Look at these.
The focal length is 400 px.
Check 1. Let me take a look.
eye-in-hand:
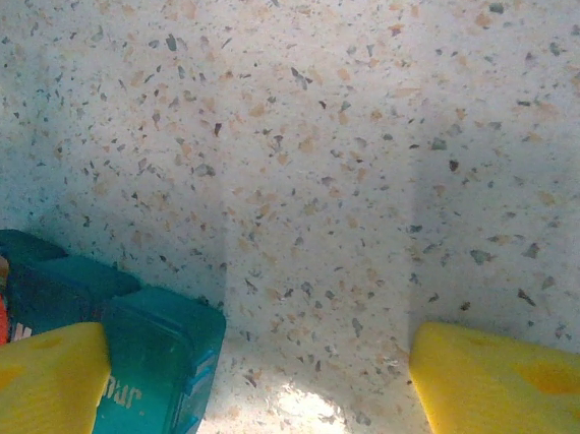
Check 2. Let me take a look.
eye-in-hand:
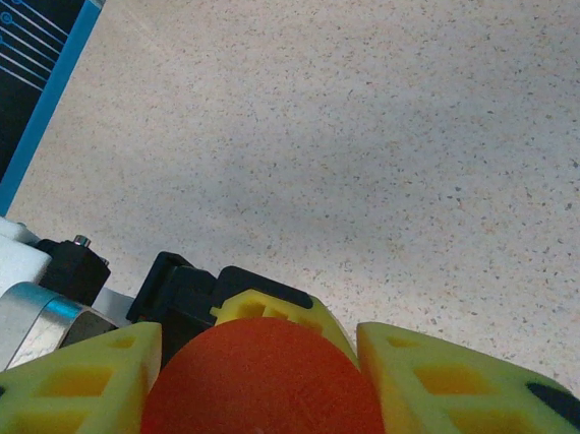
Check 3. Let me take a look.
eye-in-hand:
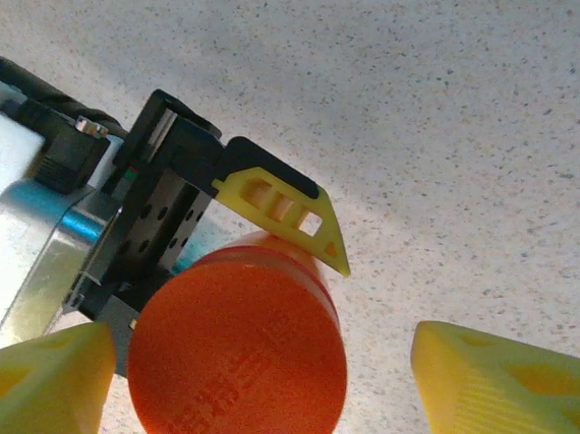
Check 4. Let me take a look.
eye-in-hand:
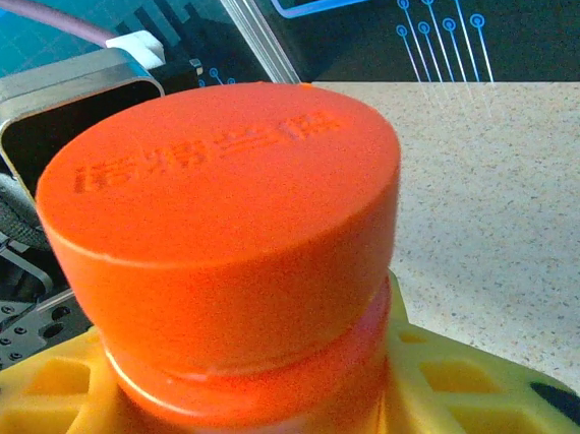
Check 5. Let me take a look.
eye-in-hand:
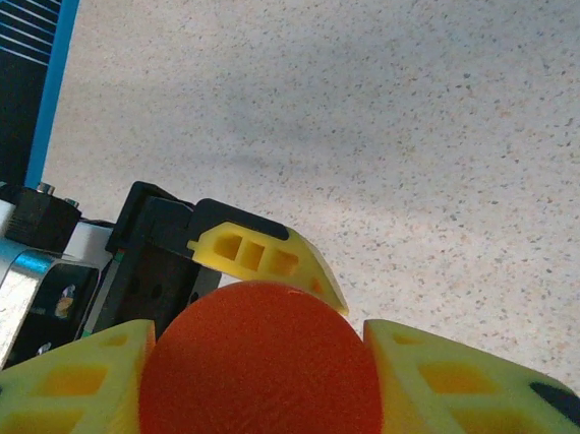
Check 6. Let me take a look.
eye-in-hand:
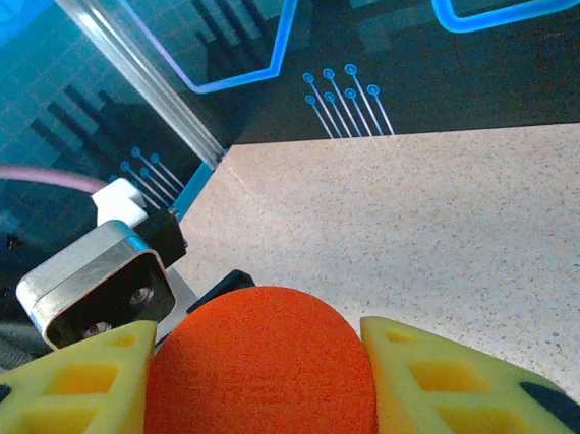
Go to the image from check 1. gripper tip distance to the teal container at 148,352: 3 centimeters
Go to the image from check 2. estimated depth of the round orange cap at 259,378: 8 centimeters
